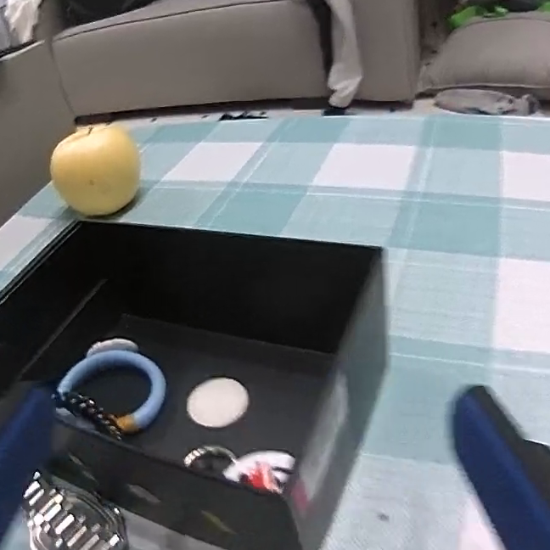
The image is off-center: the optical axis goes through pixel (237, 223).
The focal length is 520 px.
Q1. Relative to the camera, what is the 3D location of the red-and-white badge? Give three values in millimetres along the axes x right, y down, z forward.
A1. (4, 98, 209)

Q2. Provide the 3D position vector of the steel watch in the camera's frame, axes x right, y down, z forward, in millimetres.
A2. (-76, 122, 183)

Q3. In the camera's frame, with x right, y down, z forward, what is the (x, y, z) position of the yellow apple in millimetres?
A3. (-124, -56, 392)

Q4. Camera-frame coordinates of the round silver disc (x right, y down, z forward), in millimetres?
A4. (-19, 78, 246)

